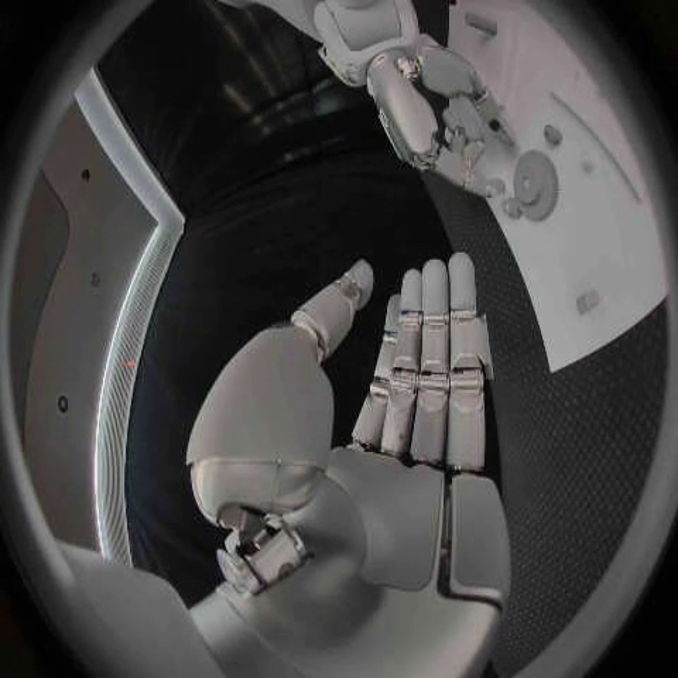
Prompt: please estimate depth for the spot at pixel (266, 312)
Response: Somewhere near 797mm.

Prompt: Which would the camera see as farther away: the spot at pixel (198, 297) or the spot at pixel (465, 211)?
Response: The spot at pixel (198, 297) is farther.

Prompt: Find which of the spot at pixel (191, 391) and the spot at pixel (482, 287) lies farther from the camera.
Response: I'd go with the spot at pixel (191, 391).

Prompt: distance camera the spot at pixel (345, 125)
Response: Maybe 953mm.

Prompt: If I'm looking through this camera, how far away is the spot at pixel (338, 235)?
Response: 849mm or so.

